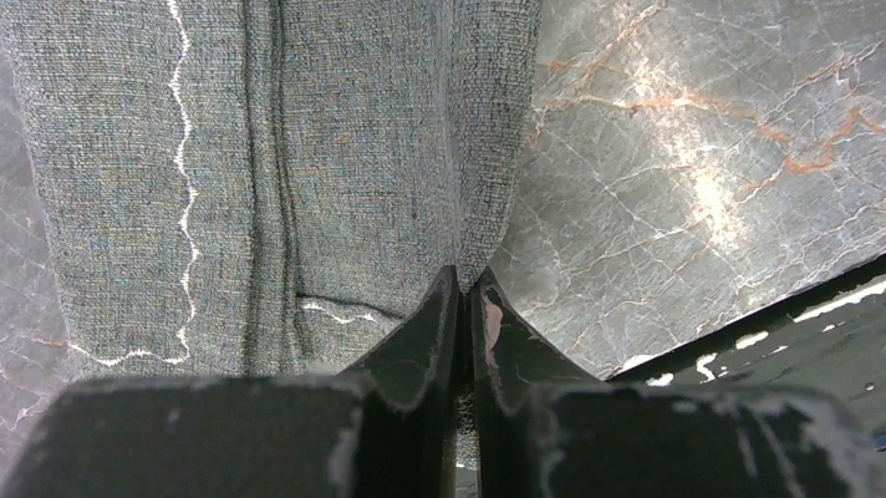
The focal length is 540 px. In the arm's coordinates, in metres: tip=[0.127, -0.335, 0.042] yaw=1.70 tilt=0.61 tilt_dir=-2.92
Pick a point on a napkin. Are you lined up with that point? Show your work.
Napkin: pixel (284, 123)
Going straight down, the gripper lands at: (472, 241)
Offset right in the picture ≈ -0.057 m
Offset up in the picture ≈ 0.040 m
Picture right, in the arm's axes = (cos(yaw), sin(yaw)) = (cos(1.70), sin(1.70)) = (-0.129, 0.992)
Picture up, in the arm's axes = (-sin(yaw), cos(yaw)) = (-0.992, -0.129)
Move = offset right · picture right + offset up · picture up = -0.057 · (-0.129, 0.992) + 0.040 · (-0.992, -0.129) = (-0.032, -0.062) m
New position = tip + move = (0.127, -0.335) + (-0.032, -0.062) = (0.095, -0.397) m
Length of the move = √((-0.032)² + (-0.062)²) = 0.070 m
Lined up (within 0.02 m)? 0.070 ≥ 0.02, so no
